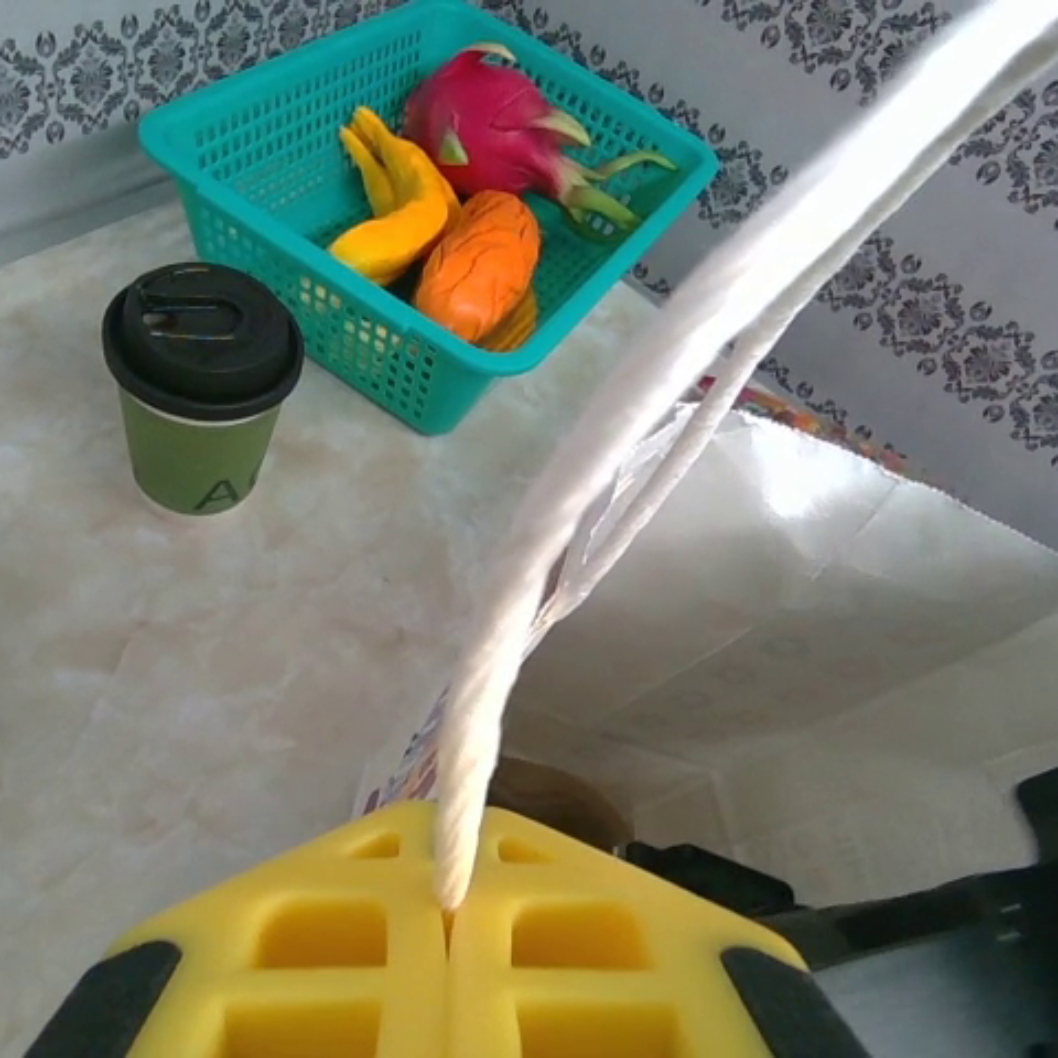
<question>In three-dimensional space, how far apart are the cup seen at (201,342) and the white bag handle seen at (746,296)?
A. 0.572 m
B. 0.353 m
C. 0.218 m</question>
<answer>B</answer>
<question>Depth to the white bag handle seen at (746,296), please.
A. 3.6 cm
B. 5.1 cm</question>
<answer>B</answer>
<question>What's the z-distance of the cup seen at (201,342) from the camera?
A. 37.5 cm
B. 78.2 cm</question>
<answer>A</answer>
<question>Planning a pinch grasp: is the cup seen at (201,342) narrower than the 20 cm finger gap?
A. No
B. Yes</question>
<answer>B</answer>
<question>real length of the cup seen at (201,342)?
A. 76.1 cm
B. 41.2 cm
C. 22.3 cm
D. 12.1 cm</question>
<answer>D</answer>
